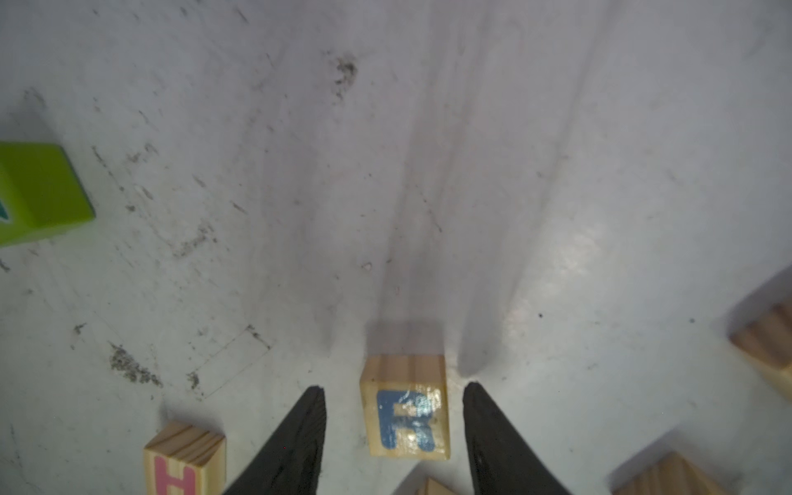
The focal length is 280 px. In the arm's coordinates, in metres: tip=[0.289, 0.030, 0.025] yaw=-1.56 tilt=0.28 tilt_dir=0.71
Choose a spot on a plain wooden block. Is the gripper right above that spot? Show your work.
Plain wooden block: pixel (672, 477)
Where the gripper would land: (392, 401)
Gap right in the picture ~ 0.095 m
Gap up in the picture ~ -0.021 m
Picture right, in the arm's axes = (cos(yaw), sin(yaw)) = (cos(-1.56), sin(-1.56)) = (0.011, -1.000)
Picture up, in the arm's axes = (-sin(yaw), cos(yaw)) = (1.000, 0.011)
Move = gap right * picture right + gap up * picture up = 0.095 * (0.011, -1.000) + (-0.021) * (1.000, 0.011) = (-0.020, -0.095) m
Target = tip + move = (0.289, 0.030) + (-0.020, -0.095) = (0.269, -0.065) m
Length of the move = sqrt((-0.020)**2 + (-0.095)**2) = 0.097 m
Lined up (within 0.02 m)? 0.097 >= 0.02, so no
